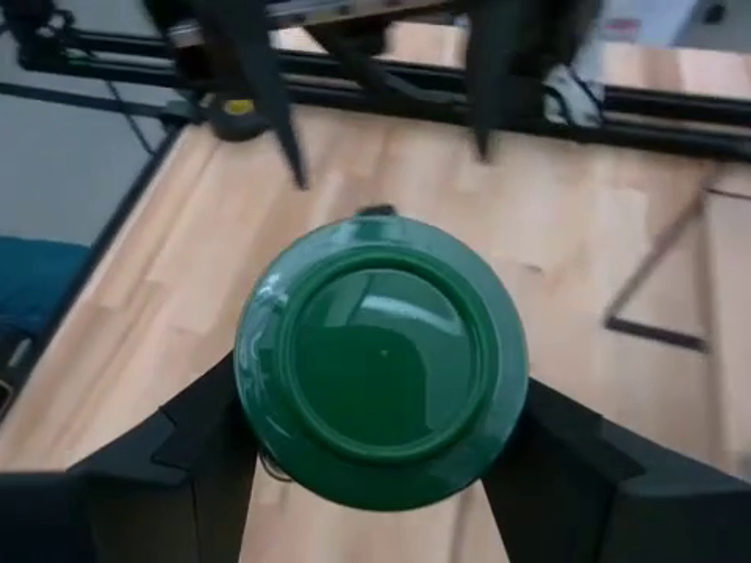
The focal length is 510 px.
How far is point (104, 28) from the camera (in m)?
0.802
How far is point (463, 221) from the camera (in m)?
0.488
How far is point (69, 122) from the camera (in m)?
1.998
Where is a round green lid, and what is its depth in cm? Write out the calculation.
Position in the image: (382, 360)
Opposite edges: (254, 289), (510, 437)
Span in the image = sqrt((510 - 254)^2 + (437 - 289)^2) = 296 px
True span: about 4.5 cm
Depth = focal length * true span / span in the image = 510 * 4.5 / 296 = 7.8 cm
